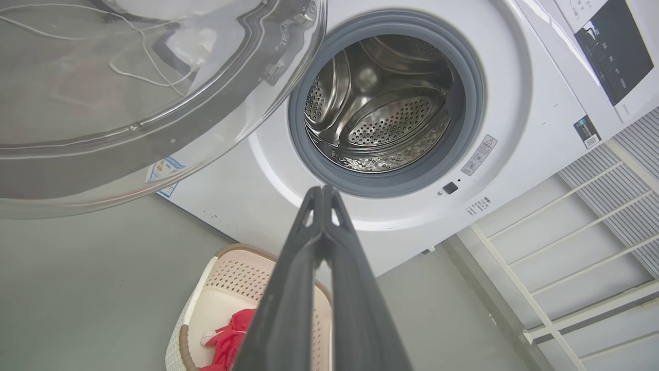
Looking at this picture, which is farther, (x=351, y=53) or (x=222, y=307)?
(x=351, y=53)

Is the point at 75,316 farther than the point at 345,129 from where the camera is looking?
No

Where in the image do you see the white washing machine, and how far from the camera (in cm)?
(520, 129), 43.0 cm

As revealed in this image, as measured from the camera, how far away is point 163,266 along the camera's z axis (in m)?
0.52

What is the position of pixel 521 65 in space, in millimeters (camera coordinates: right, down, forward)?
(301, -173, 381)

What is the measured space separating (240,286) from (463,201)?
1.682ft

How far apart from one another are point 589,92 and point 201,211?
78.0 centimetres

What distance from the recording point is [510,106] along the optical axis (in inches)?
16.54

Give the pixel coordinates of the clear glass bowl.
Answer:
(129, 78)

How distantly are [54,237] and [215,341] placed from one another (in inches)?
13.51

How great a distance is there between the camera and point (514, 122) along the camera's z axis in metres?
0.43

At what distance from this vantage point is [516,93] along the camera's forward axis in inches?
16.01

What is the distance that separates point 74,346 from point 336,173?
52.0 cm

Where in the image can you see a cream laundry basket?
(206, 288)

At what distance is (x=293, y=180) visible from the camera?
0.54 metres

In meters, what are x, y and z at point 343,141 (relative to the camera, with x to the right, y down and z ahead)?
(0.053, -0.123, 0.887)

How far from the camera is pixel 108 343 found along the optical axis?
390 mm

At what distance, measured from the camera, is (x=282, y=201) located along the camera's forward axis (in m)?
0.55

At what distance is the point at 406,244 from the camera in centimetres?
59.2

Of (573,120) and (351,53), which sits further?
(351,53)
